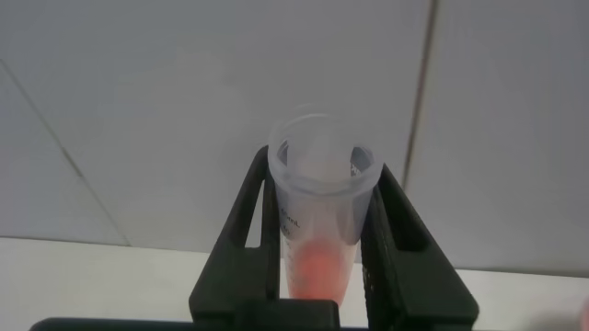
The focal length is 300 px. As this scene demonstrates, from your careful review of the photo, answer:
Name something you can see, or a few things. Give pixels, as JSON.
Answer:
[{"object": "tube", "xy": [321, 221]}]

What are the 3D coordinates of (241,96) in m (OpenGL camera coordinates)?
(-0.048, 0.069, -0.283)

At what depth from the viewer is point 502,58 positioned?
229 millimetres

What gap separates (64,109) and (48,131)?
0.05m

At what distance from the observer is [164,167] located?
358mm

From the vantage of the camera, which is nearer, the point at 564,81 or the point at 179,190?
the point at 564,81

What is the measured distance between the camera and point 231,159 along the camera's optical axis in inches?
13.17

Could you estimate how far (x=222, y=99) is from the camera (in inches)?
11.38

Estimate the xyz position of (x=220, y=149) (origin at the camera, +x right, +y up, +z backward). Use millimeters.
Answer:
(-79, 21, -327)

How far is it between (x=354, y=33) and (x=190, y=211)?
0.30m

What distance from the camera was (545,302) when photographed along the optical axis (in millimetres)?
350

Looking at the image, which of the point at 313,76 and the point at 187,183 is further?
the point at 187,183

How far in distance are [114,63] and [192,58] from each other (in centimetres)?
8.0

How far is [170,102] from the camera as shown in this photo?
29.9cm

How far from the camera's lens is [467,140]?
10.87 inches

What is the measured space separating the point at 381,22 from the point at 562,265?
0.38m

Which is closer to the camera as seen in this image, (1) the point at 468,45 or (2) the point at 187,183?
(1) the point at 468,45

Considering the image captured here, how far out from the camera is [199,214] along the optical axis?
403mm
